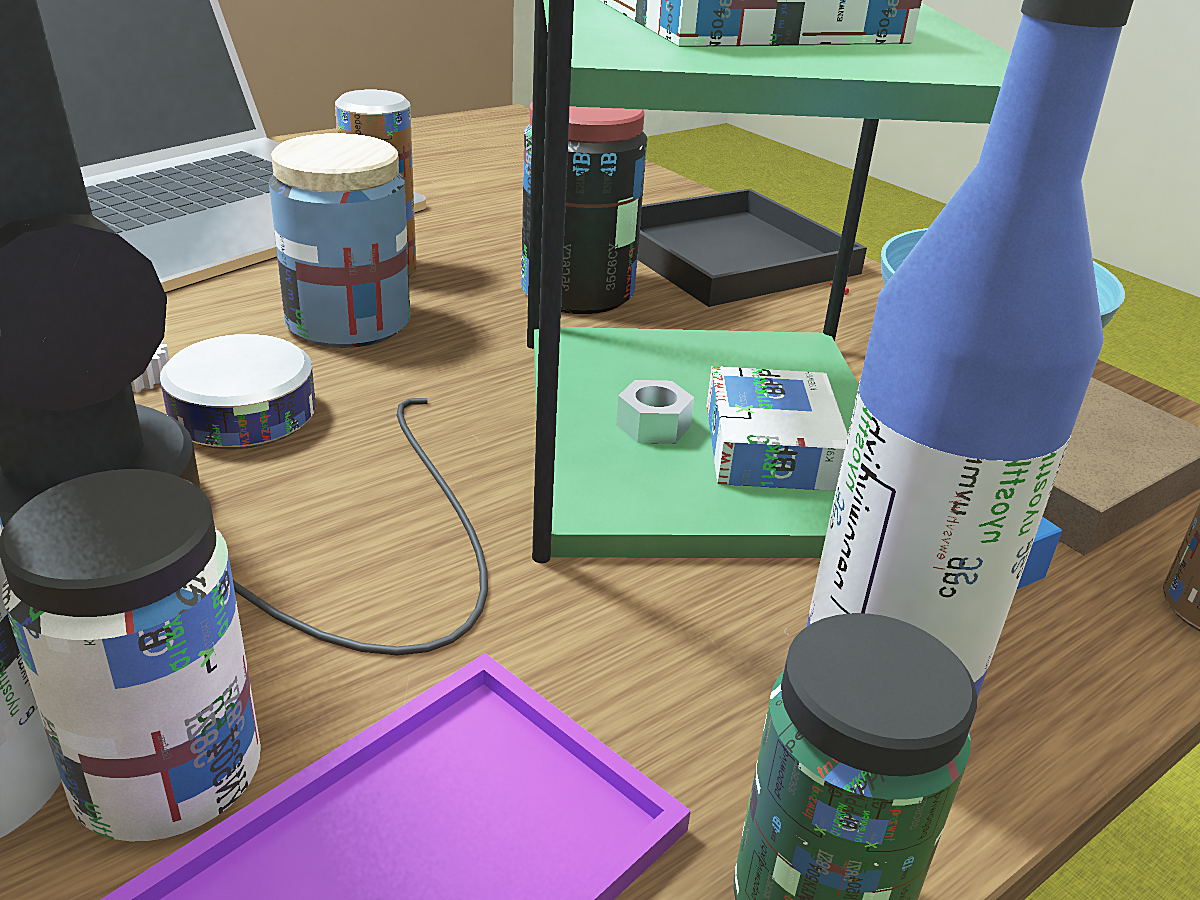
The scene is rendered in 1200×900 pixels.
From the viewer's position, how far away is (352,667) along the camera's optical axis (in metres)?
0.462

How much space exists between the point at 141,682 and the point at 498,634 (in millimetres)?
179

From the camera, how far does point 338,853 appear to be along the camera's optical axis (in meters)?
0.380

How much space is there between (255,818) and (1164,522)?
0.502 meters

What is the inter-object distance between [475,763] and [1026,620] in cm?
28.0

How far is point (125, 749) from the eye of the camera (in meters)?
0.350

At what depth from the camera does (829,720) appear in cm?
29.8

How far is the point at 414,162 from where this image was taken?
105.5 centimetres

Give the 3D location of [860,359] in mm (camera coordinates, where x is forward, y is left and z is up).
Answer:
(744, -185, 64)

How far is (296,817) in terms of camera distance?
391 mm

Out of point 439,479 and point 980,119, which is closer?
point 980,119

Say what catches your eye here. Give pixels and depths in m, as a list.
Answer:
- can (239, 390): 0.589 m
- bottle (979, 359): 0.336 m

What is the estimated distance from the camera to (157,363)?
65.1 cm

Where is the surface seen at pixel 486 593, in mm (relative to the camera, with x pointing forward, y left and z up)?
(504, 55, -69)

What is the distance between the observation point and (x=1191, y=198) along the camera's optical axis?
2956 mm

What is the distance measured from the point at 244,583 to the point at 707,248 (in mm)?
529

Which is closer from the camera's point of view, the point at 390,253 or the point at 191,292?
the point at 390,253

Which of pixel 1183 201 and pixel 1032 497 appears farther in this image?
pixel 1183 201
